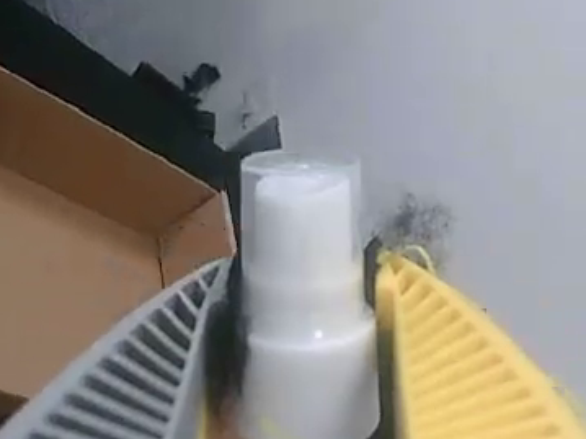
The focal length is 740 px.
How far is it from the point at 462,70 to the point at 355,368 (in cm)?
102.0

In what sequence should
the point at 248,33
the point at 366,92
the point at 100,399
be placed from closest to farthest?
1. the point at 100,399
2. the point at 366,92
3. the point at 248,33

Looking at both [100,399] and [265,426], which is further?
[265,426]

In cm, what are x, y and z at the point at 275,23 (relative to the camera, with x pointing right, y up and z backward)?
(-3.5, 37.4, -139.6)

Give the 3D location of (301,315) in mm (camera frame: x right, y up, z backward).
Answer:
(1, -15, -117)

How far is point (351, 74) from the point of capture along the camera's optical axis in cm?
123.0

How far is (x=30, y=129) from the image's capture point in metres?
0.373

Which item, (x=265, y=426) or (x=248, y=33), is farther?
(x=248, y=33)

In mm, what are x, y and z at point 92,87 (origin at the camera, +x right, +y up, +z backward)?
(-136, 90, -507)

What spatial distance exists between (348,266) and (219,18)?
1477mm

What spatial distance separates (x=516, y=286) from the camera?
958 millimetres

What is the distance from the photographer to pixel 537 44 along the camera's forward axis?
100.3 centimetres

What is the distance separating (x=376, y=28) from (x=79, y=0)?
2.207ft

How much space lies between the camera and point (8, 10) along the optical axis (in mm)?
483

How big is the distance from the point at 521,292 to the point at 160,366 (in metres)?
0.906

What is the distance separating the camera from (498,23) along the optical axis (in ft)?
3.453

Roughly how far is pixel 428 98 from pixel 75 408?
106.5 centimetres

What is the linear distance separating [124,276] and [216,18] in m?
1.209

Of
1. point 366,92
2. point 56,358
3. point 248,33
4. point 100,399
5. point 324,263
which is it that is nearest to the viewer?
point 100,399

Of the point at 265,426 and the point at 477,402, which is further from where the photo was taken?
the point at 265,426

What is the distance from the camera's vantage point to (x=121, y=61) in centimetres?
67.1

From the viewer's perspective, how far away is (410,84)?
1.142 metres

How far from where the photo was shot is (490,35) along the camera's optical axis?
3.470 ft
